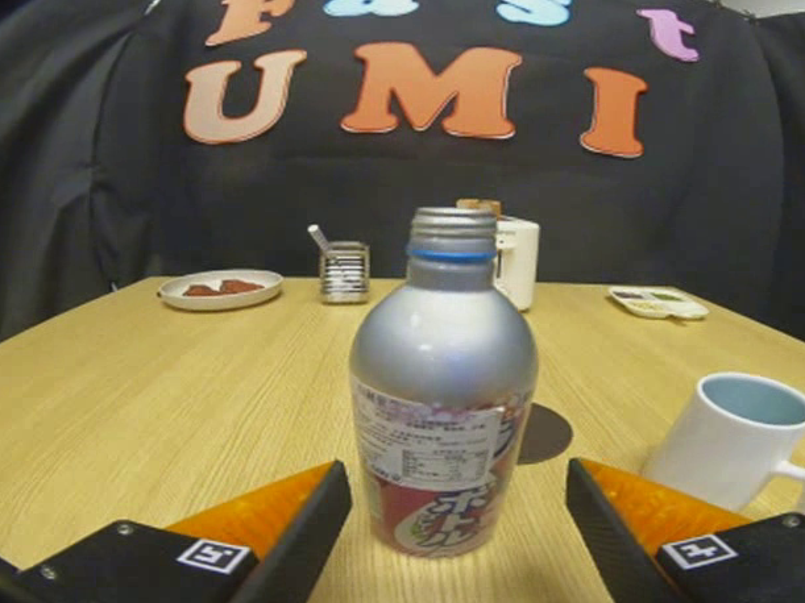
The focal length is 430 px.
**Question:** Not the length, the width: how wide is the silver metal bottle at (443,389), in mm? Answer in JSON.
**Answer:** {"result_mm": 61}

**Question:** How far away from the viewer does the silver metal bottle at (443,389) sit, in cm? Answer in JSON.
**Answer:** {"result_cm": 12.9}

